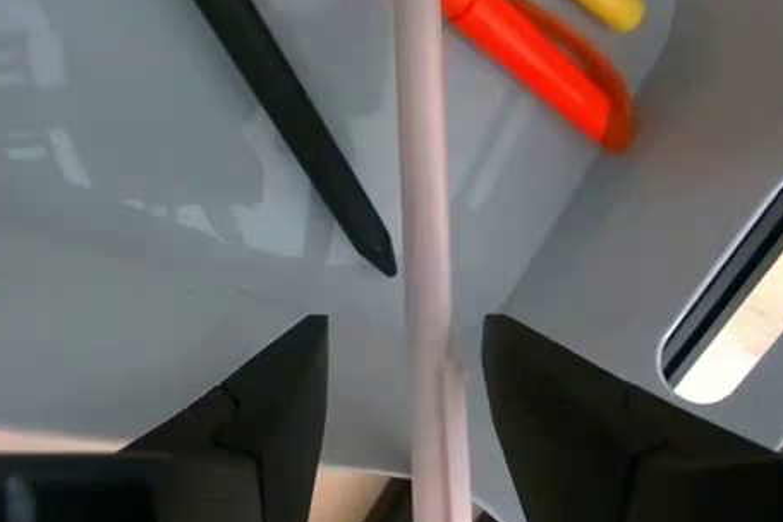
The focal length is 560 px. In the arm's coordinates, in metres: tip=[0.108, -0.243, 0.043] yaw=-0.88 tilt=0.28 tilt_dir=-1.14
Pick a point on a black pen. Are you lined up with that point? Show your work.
Black pen: at (282, 100)
Going straight down, the gripper lands at: (415, 336)
Offset right in the picture ~ -0.019 m
Offset up in the picture ~ 0.039 m
Picture right, in the arm's axes = (cos(yaw), sin(yaw)) = (cos(-0.88), sin(-0.88)) = (0.637, -0.771)
Picture up, in the arm's axes = (-sin(yaw), cos(yaw)) = (0.771, 0.637)
Move = offset right * picture right + offset up * picture up = -0.019 * (0.637, -0.771) + 0.039 * (0.771, 0.637) = (0.018, 0.039) m
Target = tip + move = (0.108, -0.243) + (0.018, 0.039) = (0.126, -0.204) m
Distance to move = sqrt(0.018**2 + 0.039**2) = 0.043 m
Lined up (within 0.02 m)? 0.043 >= 0.02, so no
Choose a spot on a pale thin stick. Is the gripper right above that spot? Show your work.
Pale thin stick: at (421, 186)
Going straight down, the gripper lands at: (415, 336)
Offset right in the picture ~ 0.002 m
Offset up in the picture ~ 0.029 m
Picture right, in the arm's axes = (cos(yaw), sin(yaw)) = (cos(-0.88), sin(-0.88)) = (0.637, -0.771)
Picture up, in the arm's axes = (-sin(yaw), cos(yaw)) = (0.771, 0.637)
Move = offset right * picture right + offset up * picture up = 0.002 * (0.637, -0.771) + 0.029 * (0.771, 0.637) = (0.024, 0.017) m
Target = tip + move = (0.108, -0.243) + (0.024, 0.017) = (0.132, -0.226) m
Distance to move = sqrt(0.024**2 + 0.017**2) = 0.029 m
Lined up (within 0.02 m)? 0.029 >= 0.02, so no
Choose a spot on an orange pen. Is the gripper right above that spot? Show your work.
Orange pen: at (538, 48)
Going straight down, the gripper lands at: (415, 336)
Offset right in the picture ~ 0.043 m
Offset up in the picture ~ 0.049 m
Picture right, in the arm's axes = (cos(yaw), sin(yaw)) = (cos(-0.88), sin(-0.88)) = (0.637, -0.771)
Picture up, in the arm's axes = (-sin(yaw), cos(yaw)) = (0.771, 0.637)
Move = offset right * picture right + offset up * picture up = 0.043 * (0.637, -0.771) + 0.049 * (0.771, 0.637) = (0.065, -0.002) m
Target = tip + move = (0.108, -0.243) + (0.065, -0.002) = (0.173, -0.245) m
Distance to move = sqrt(0.065**2 + (-0.002)**2) = 0.065 m
Lined up (within 0.02 m)? 0.065 >= 0.02, so no
